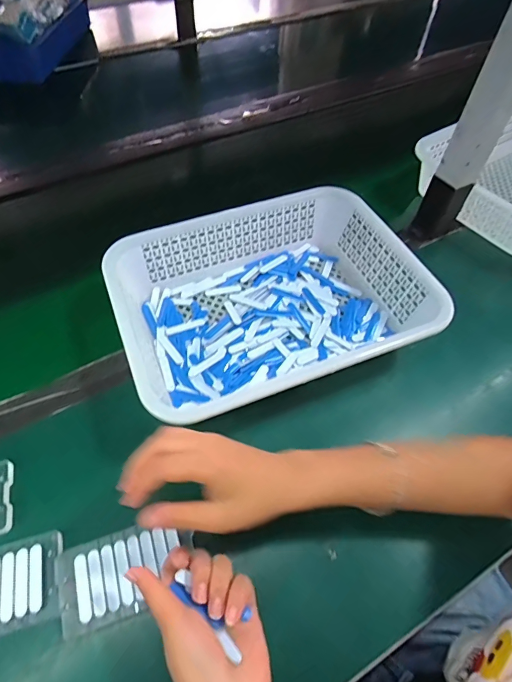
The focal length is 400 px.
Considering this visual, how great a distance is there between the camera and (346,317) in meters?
0.543

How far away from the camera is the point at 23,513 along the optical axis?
0.384m

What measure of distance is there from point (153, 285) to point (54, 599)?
36.7 centimetres

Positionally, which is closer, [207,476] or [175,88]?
[207,476]

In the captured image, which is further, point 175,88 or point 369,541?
point 175,88

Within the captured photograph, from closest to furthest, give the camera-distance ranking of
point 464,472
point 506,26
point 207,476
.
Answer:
1. point 207,476
2. point 464,472
3. point 506,26

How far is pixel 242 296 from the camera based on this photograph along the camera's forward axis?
553 mm

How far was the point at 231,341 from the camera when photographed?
50.0cm

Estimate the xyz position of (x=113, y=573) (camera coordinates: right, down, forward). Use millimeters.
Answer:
(-128, 207, 357)

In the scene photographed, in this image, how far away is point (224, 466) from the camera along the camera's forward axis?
0.301 meters

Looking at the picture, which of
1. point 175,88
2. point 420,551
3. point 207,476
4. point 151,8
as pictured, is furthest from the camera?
point 151,8

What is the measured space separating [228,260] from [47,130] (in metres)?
0.930

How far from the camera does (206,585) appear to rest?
31.2 centimetres

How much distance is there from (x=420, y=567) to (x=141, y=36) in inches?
83.03

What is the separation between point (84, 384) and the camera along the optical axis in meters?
0.473

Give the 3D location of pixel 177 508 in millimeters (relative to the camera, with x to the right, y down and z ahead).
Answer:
(-59, 125, 302)

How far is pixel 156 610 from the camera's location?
0.966 ft

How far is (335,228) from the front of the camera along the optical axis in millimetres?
600

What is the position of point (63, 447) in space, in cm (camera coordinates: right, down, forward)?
(-21.0, 11.6, 42.9)

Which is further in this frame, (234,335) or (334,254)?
(334,254)

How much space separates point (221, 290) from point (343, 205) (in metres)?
0.213

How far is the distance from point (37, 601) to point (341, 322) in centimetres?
44.1

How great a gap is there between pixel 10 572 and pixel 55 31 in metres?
1.163
